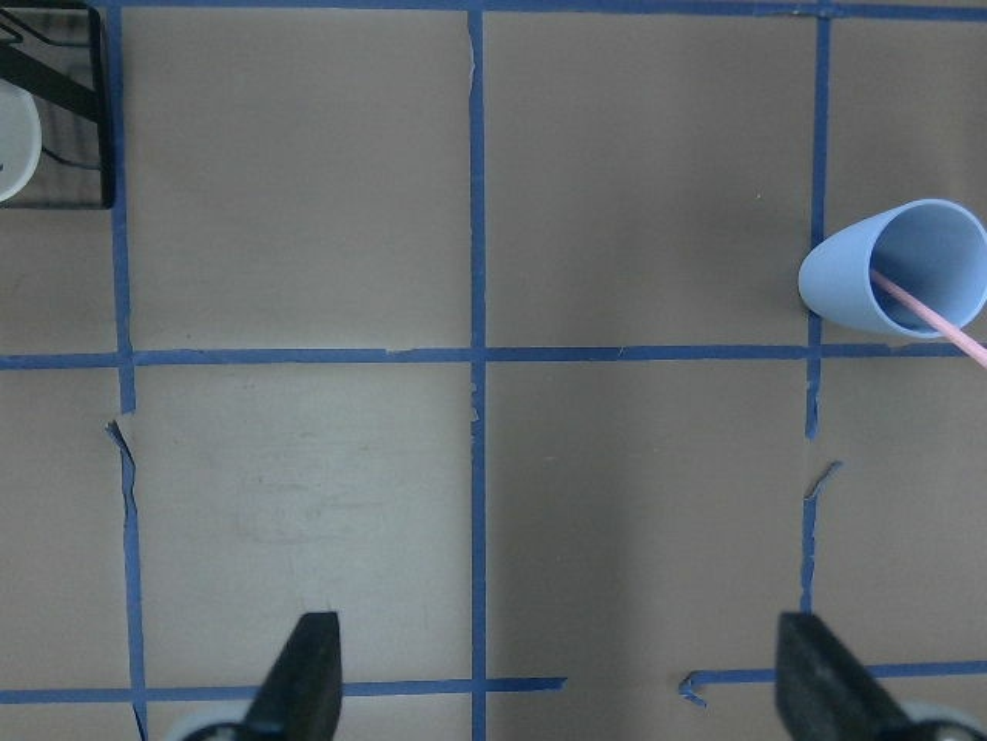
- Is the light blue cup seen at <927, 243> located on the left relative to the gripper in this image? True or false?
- false
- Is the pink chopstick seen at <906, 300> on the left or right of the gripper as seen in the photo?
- right
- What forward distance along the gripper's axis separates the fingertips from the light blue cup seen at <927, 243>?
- approximately 30.5 centimetres
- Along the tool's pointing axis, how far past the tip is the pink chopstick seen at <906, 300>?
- approximately 29.7 centimetres
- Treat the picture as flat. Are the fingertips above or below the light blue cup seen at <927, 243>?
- below
